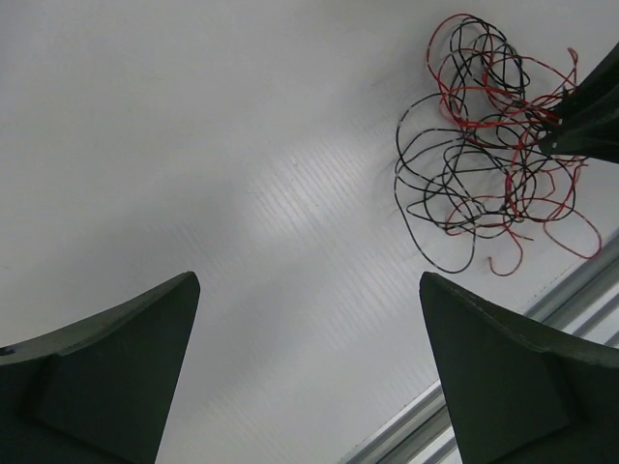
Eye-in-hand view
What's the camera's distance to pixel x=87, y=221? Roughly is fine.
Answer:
Maybe 26 centimetres.
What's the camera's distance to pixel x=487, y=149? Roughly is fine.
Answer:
Maybe 30 centimetres.
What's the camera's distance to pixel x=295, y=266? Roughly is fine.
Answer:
Maybe 28 centimetres.
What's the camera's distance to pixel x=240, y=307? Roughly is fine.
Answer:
Maybe 28 centimetres.
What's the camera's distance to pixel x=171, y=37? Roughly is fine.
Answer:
Maybe 26 centimetres.
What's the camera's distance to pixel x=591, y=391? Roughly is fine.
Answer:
Maybe 6 centimetres.
